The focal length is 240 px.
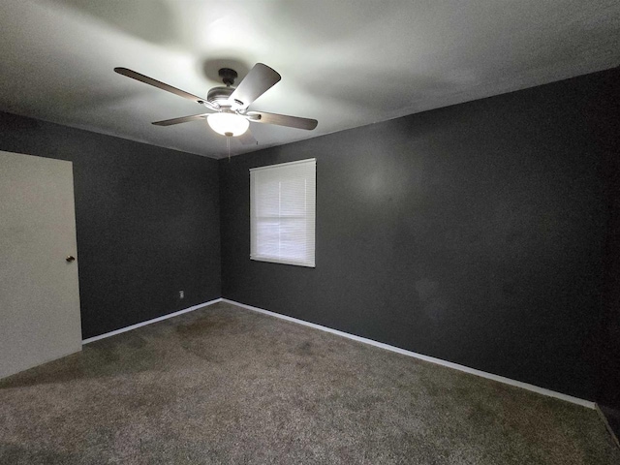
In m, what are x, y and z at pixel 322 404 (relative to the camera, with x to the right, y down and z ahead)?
(0.09, 1.28, 1.82)

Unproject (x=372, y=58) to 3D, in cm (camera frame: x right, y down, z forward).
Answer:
(40, -112, 158)

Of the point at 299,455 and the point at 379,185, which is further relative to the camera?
the point at 379,185

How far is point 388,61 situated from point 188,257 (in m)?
3.56

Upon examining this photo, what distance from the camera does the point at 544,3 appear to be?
45.8 inches

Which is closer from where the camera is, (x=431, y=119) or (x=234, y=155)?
(x=431, y=119)

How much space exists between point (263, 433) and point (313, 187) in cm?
241

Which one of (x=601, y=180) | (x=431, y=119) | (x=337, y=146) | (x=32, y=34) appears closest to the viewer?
(x=32, y=34)

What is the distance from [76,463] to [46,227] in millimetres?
2076

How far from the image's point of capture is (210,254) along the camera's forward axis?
407cm

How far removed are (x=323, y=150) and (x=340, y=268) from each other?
1.46 metres

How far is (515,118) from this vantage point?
196 cm

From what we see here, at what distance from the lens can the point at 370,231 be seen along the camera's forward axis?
2.71m

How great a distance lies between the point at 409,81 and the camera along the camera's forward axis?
1.85 meters

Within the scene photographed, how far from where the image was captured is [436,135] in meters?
2.31

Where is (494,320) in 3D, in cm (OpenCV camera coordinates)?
(157, 75, 209)

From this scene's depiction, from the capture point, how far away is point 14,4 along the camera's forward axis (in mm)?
1155

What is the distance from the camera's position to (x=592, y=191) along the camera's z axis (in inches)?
69.0

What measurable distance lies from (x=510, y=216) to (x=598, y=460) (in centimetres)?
156

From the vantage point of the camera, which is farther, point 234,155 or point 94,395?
point 234,155

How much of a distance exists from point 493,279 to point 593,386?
92 cm

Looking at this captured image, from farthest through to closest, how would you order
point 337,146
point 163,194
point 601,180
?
1. point 163,194
2. point 337,146
3. point 601,180

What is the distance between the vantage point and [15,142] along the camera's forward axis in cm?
237
